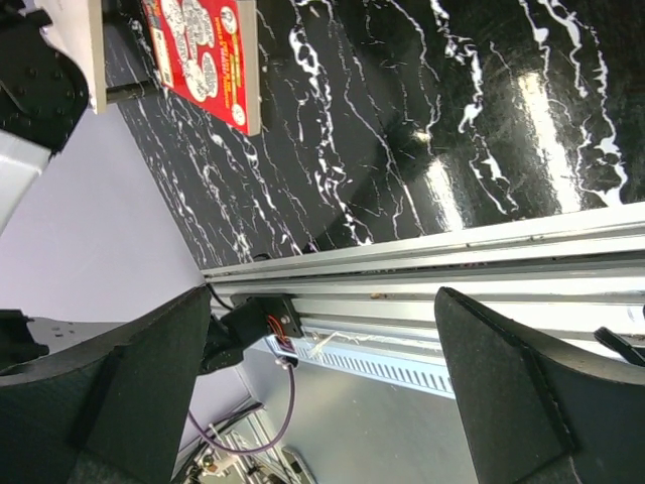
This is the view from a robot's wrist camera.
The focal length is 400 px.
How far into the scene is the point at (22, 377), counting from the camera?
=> 0.069 meters
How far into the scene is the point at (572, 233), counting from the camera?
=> 0.243 meters
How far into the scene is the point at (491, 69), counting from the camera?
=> 0.235 meters
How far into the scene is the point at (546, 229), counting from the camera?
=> 0.253 meters
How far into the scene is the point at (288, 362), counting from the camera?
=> 0.658 meters
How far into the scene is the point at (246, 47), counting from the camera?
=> 0.373 meters
